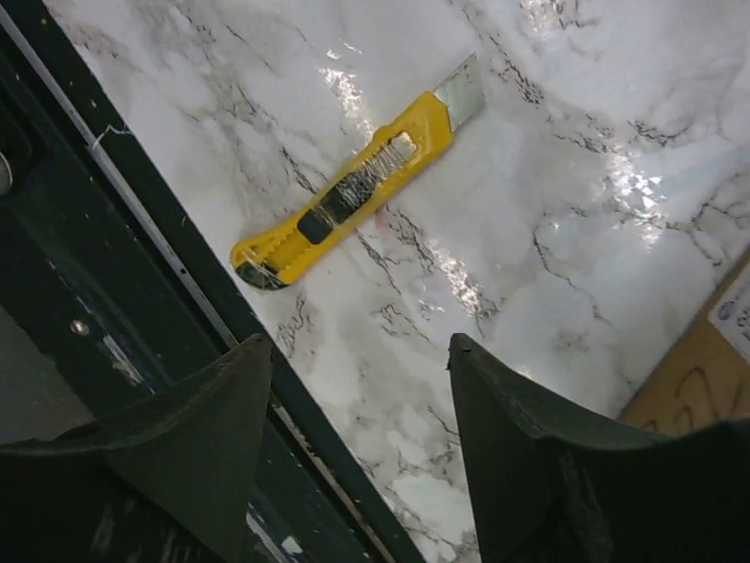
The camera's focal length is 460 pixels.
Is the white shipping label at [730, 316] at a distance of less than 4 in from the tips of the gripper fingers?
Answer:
No
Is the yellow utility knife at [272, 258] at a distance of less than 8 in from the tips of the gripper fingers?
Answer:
Yes
